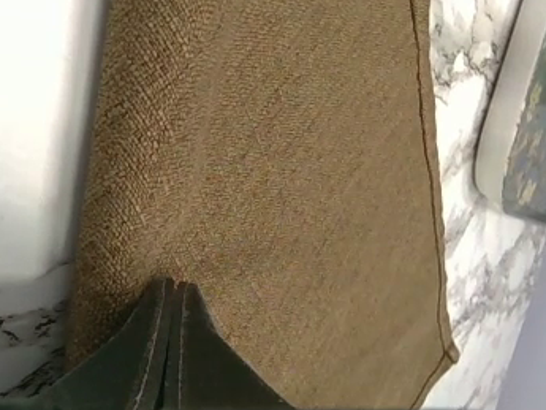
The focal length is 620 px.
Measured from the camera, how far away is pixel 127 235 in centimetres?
12.4

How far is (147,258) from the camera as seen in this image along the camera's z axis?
13.2 centimetres

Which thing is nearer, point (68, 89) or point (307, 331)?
point (68, 89)

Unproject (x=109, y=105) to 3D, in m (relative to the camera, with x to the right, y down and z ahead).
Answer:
(-0.031, -0.019, 0.116)

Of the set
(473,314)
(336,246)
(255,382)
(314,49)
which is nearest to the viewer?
(255,382)

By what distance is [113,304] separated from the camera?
0.126 meters

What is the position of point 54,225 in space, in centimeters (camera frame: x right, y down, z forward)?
(-4.2, 0.4, 11.7)

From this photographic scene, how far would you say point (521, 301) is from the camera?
689 millimetres

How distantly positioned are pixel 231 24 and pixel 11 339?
0.082 meters

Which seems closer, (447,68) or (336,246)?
(336,246)

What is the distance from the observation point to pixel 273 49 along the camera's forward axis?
160mm

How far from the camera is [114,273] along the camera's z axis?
12.4cm

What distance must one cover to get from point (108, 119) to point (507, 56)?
0.287 meters

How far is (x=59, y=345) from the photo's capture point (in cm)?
12.6

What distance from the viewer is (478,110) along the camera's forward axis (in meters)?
0.339

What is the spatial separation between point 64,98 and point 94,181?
0.056 feet

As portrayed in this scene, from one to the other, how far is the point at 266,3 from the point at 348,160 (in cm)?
7.9

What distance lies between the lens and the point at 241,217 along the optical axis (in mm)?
168

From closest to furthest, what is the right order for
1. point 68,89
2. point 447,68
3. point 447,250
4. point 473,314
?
1. point 68,89
2. point 447,68
3. point 447,250
4. point 473,314

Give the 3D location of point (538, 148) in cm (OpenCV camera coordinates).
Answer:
(19.5, -4.2, 48.1)

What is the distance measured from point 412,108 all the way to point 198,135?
13.6 cm

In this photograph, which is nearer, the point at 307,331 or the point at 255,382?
the point at 255,382

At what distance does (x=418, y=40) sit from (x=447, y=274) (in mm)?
191
